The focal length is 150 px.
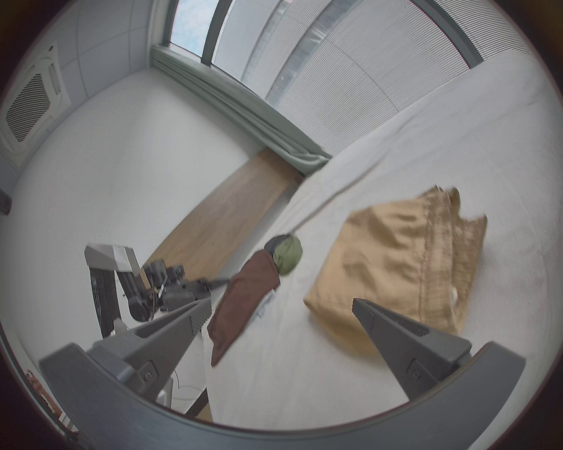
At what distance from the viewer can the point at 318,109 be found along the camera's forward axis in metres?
0.919

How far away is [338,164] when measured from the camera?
83.1 cm

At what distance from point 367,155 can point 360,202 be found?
34.0 centimetres

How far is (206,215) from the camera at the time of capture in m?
0.949

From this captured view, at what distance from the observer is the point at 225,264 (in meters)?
0.912

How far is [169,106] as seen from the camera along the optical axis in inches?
39.68

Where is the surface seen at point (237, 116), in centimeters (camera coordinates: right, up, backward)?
(-37.9, 95.1, -112.8)

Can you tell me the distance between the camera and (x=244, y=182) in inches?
44.42

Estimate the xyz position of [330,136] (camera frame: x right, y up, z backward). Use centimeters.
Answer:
(37.3, 67.4, -103.1)

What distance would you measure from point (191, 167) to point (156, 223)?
19.09 inches

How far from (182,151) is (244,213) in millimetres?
729

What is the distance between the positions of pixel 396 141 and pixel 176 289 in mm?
780

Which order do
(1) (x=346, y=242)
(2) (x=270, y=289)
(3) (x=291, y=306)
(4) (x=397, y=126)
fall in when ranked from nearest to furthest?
(1) (x=346, y=242) → (3) (x=291, y=306) → (2) (x=270, y=289) → (4) (x=397, y=126)

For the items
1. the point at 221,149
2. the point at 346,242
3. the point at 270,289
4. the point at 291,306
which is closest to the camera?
the point at 346,242

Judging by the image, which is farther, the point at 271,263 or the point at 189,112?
the point at 189,112

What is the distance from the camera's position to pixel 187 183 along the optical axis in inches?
38.02

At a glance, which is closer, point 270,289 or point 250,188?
point 270,289

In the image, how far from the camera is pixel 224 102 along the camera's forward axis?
3.493 feet

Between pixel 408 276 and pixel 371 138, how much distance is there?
2.752 feet

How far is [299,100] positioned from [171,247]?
4.389 ft

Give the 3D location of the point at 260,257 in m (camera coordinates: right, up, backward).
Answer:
(-0.079, -0.122, -0.577)

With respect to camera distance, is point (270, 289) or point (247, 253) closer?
point (270, 289)

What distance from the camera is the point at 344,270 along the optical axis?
0.219 meters
